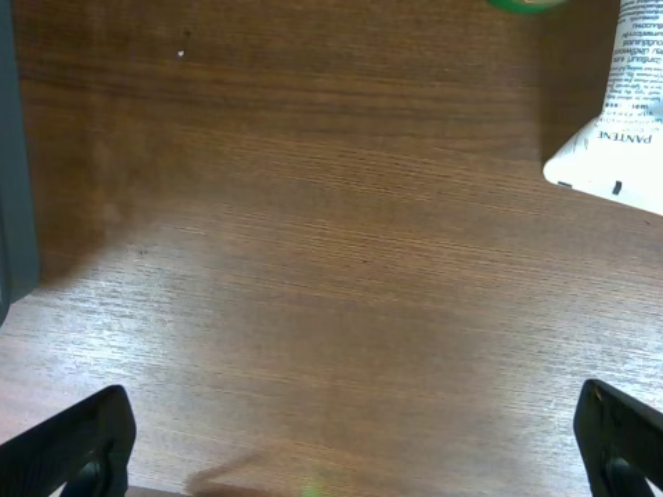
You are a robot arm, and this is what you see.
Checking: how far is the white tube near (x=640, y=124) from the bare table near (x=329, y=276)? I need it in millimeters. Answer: 183 millimeters
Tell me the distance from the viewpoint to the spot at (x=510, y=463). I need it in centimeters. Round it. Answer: 31 centimeters
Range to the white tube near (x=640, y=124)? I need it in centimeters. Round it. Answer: 19 centimeters
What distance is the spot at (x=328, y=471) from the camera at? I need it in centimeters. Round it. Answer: 34 centimeters
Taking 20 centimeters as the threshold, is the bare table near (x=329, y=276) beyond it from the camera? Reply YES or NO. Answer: YES
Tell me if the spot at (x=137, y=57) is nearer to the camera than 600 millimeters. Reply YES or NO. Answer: YES
